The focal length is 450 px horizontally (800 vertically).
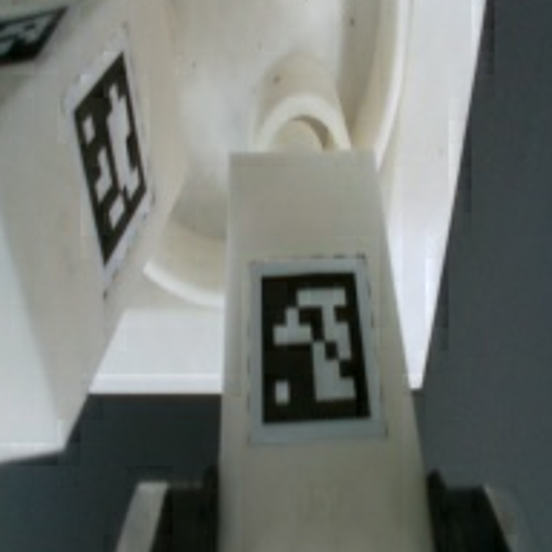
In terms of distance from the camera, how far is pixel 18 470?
21.2 cm

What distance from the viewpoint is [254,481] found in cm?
7.4

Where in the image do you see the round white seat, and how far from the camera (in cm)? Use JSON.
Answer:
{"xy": [211, 263], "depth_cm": 16.1}

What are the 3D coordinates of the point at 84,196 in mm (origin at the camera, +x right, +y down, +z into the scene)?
(-38, -9, 91)

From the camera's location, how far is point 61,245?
0.278 ft

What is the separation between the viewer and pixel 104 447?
0.21m

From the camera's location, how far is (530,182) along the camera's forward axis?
17.6cm

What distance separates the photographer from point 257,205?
9.7 cm

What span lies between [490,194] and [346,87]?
6.8 cm

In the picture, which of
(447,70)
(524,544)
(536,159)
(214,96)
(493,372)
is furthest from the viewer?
(493,372)

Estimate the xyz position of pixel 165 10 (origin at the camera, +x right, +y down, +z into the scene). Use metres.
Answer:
(-0.030, -0.040, 0.123)

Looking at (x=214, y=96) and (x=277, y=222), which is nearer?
(x=277, y=222)

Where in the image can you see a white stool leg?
[317, 248]

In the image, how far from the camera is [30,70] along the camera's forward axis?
8.1cm

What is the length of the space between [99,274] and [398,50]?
0.285 feet

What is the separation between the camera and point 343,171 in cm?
9.9

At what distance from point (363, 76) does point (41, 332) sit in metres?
0.11

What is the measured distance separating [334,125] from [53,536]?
0.595 feet
